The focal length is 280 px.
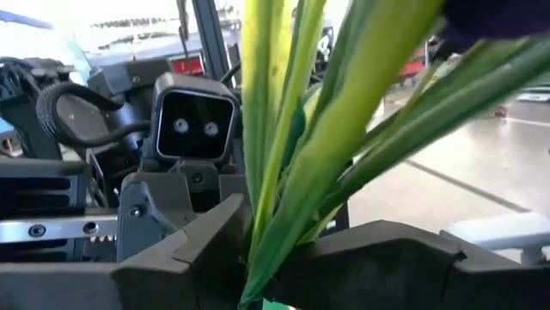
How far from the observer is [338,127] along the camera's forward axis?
0.063 metres

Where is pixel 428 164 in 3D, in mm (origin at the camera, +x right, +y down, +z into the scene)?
(1118, 54, 2052)

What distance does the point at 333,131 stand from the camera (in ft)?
0.209

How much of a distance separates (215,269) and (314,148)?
40 mm

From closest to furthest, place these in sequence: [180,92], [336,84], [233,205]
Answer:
[336,84] < [233,205] < [180,92]

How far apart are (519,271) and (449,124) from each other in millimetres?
30

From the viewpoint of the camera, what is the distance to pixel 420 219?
150.4 centimetres

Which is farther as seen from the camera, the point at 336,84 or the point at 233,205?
the point at 233,205

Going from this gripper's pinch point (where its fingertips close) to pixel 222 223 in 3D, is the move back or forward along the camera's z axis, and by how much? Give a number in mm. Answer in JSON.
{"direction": "back", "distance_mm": 31}

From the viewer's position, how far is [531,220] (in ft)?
1.710

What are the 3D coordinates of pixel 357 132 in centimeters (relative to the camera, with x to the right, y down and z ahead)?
(1.8, -0.6, 6.2)

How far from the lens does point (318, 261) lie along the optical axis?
76mm

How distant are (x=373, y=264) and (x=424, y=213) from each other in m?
1.690

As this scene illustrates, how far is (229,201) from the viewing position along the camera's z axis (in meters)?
0.097

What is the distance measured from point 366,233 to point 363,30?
0.052 metres

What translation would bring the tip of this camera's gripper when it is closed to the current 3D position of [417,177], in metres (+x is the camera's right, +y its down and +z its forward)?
(0.953, 0.120, 1.801)

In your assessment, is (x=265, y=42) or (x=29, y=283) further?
(x=265, y=42)

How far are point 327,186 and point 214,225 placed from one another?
0.033 m

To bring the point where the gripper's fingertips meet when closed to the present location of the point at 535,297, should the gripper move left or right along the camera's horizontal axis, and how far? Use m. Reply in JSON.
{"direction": "right", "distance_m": 0.028}

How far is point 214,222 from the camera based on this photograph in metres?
0.079

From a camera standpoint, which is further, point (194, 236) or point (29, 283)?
point (194, 236)

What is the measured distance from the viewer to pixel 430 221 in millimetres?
1467

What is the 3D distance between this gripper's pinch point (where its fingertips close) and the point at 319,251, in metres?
0.033

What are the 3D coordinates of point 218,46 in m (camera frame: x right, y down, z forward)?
(-0.104, -0.195, 0.489)

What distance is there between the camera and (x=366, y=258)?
71 mm

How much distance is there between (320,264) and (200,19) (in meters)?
0.499

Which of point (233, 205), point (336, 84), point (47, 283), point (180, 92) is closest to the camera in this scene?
point (47, 283)
